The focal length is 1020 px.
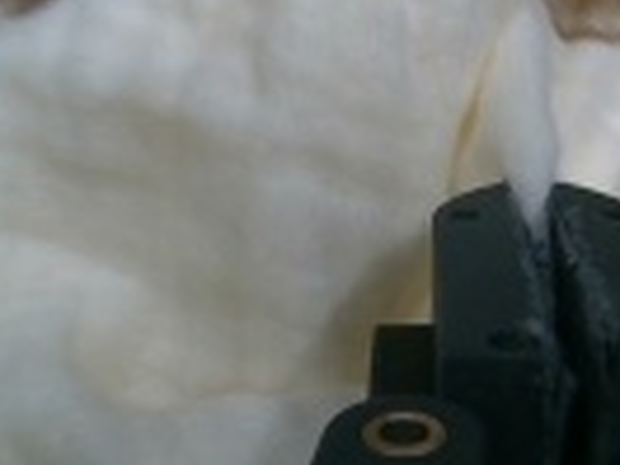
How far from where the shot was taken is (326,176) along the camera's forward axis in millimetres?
100

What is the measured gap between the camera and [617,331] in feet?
0.246

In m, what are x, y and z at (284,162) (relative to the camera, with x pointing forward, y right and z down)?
(0.100, -0.002, -0.007)

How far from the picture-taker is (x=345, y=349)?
0.105 metres

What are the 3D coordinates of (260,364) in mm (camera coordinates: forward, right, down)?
(108, -5, 14)

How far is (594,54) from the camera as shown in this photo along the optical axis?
116 millimetres

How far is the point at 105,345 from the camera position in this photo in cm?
10.5

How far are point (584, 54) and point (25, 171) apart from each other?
0.063 m

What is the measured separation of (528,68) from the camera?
103 millimetres

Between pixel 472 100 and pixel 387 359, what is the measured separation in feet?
0.097

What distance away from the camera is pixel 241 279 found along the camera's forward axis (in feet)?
0.344

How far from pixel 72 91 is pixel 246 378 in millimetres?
34

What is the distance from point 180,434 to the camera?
0.333 ft

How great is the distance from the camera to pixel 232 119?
0.100 m

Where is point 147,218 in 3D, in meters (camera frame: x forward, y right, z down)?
(0.106, -0.016, -0.002)

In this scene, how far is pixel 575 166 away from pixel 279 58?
1.44 inches
